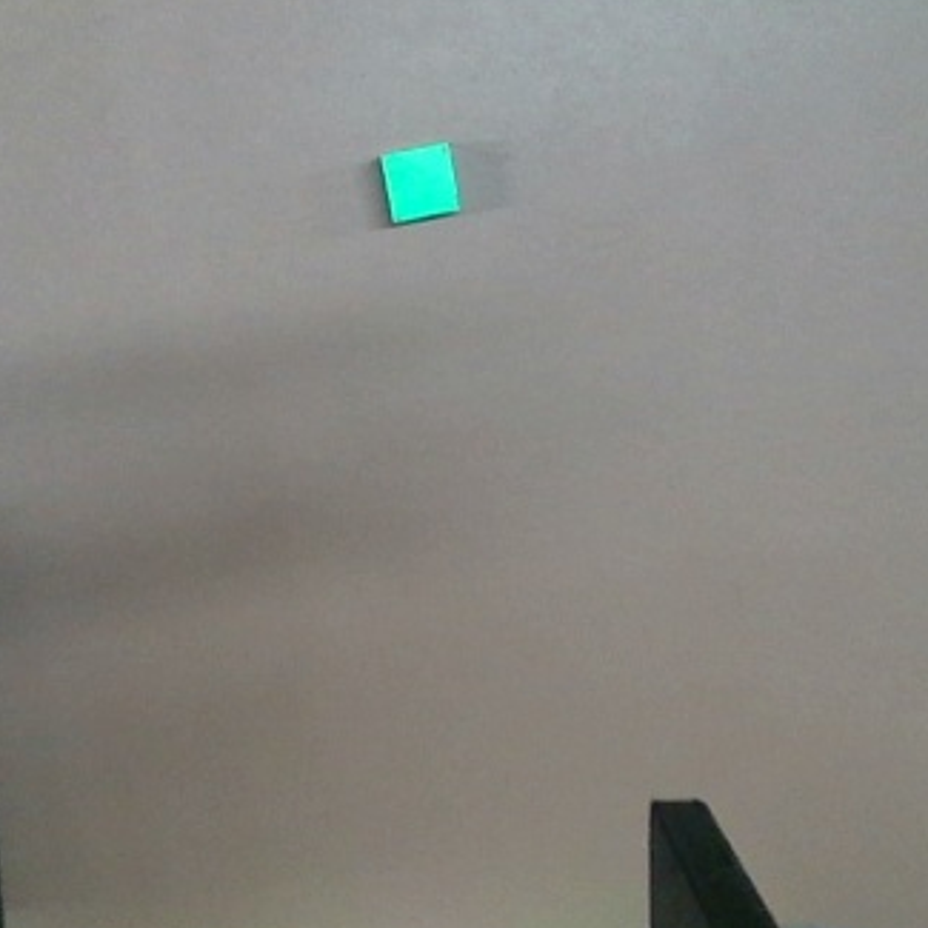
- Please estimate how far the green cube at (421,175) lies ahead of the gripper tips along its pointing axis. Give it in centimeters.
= 42
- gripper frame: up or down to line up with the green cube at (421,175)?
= up
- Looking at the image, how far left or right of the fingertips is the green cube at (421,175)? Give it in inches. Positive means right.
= +1
